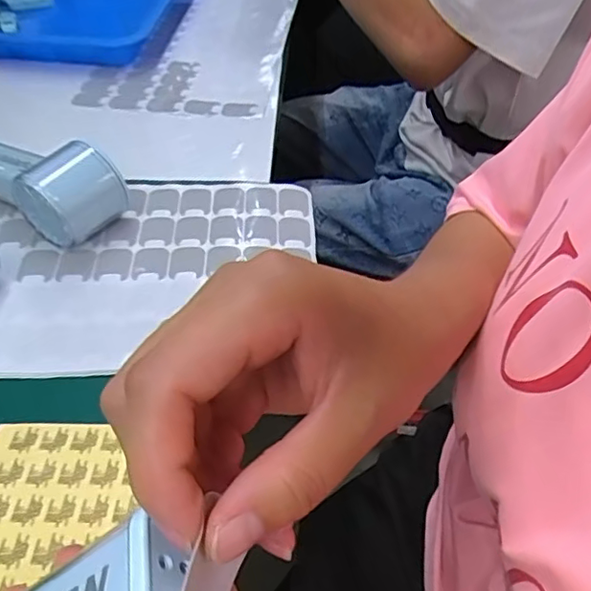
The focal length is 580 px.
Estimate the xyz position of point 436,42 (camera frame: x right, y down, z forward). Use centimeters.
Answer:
(12.0, -20.9, 51.0)

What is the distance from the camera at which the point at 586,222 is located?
0.22 meters

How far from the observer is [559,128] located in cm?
26.3

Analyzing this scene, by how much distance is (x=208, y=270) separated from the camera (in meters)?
0.43

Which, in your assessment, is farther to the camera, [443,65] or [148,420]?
[443,65]

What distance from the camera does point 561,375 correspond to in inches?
8.06

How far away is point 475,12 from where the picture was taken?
49.3 centimetres

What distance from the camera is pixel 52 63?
2.228 feet

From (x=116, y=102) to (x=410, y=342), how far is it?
0.52 metres

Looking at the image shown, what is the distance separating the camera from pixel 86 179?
1.428ft

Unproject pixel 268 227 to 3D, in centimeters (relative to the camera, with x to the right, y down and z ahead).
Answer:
(-2.0, -5.1, 47.0)

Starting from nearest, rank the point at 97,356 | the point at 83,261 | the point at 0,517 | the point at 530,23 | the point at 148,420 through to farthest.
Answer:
the point at 148,420, the point at 0,517, the point at 97,356, the point at 83,261, the point at 530,23

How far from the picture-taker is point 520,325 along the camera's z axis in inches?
8.90

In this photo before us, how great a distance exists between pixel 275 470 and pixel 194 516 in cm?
2.3

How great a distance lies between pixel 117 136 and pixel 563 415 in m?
0.54

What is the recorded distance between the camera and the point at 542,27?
0.49 m

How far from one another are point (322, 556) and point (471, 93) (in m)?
0.51

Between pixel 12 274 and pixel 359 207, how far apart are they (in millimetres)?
438

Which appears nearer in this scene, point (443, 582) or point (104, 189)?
point (443, 582)

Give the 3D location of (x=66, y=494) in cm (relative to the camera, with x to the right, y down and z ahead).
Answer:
(-12.0, 10.6, 30.3)

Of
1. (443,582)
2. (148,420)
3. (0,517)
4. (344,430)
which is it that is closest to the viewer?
(148,420)

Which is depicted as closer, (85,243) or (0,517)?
(0,517)

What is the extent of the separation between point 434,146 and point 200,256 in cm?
43.6
